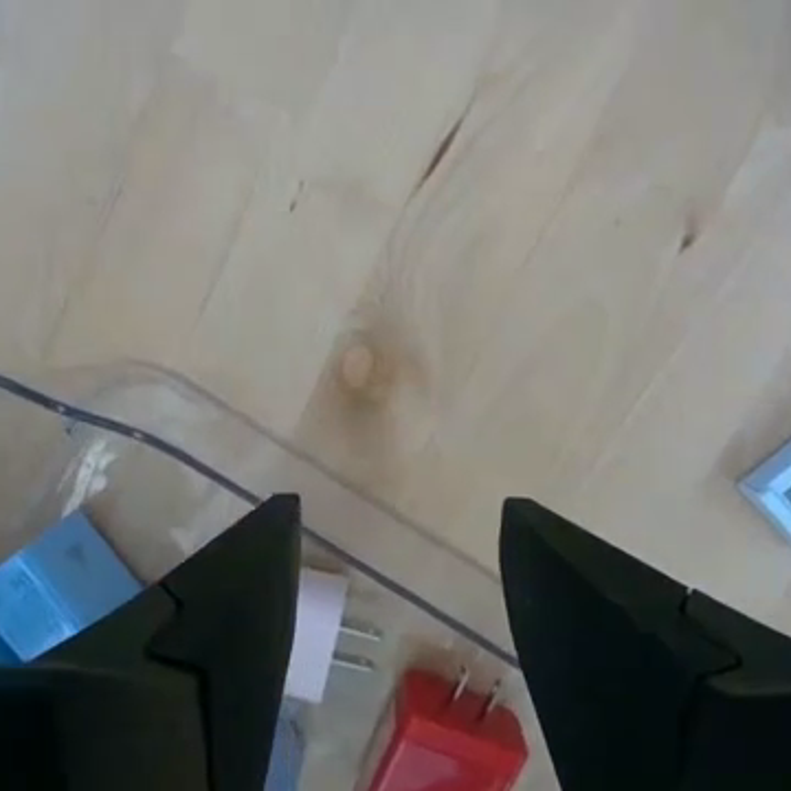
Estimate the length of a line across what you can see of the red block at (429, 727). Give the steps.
Actual size ~ 5.2 cm
Endpoints: (379, 727), (521, 727)
Size in pixels = 521 - 379 = 142 px
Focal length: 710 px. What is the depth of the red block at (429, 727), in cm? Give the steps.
Depth = focal length * actual size / size in pixels = 710 * 5.2 / 142 = 26.0 cm
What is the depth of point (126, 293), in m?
0.254
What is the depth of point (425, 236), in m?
0.244
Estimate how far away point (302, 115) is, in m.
0.240
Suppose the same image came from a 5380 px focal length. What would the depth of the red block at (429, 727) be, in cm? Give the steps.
Depth = focal length * actual size / size in pixels = 5380 * 5.2 / 142 = 197.0 cm
